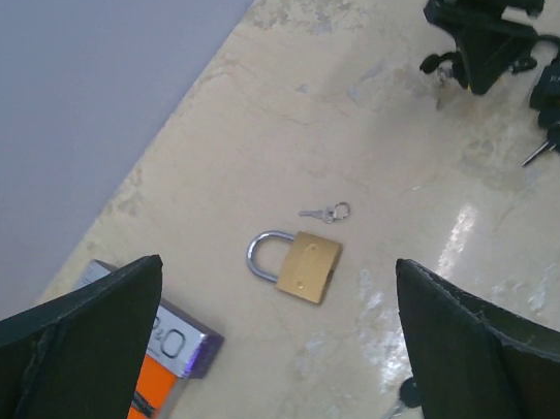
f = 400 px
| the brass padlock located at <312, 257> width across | 6.4 centimeters |
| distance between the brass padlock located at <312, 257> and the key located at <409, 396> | 15.5 centimeters |
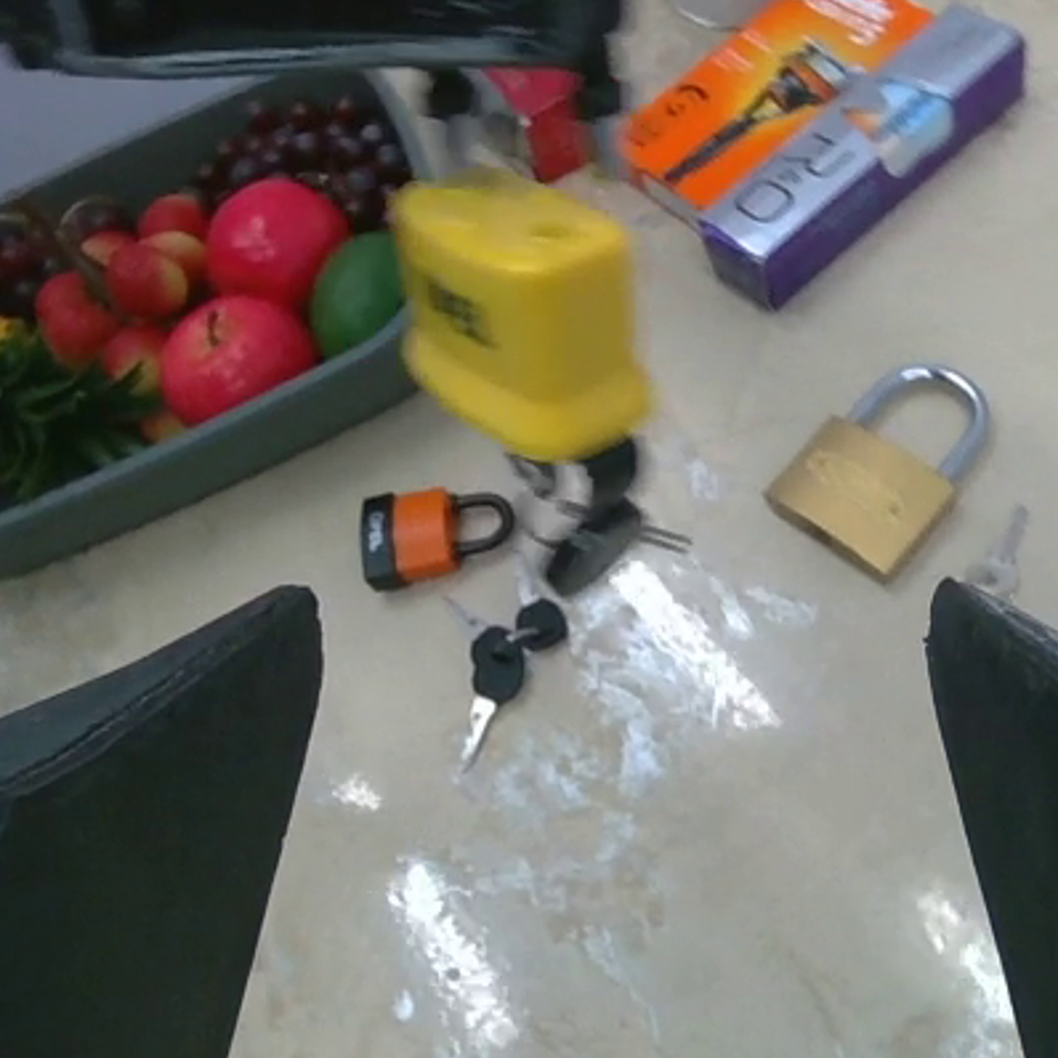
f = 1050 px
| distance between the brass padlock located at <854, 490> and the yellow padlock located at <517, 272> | 31.3 centimeters |
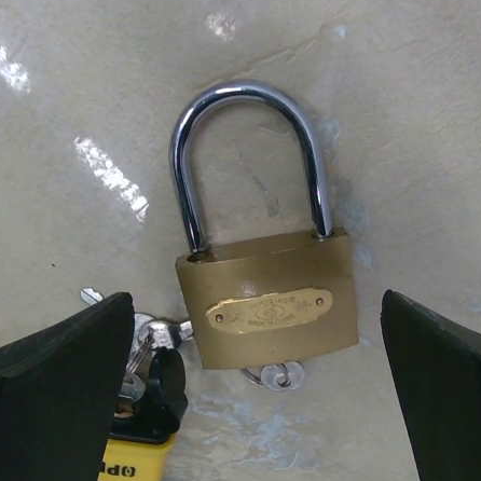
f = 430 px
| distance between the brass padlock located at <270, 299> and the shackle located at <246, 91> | 7.6 centimeters |
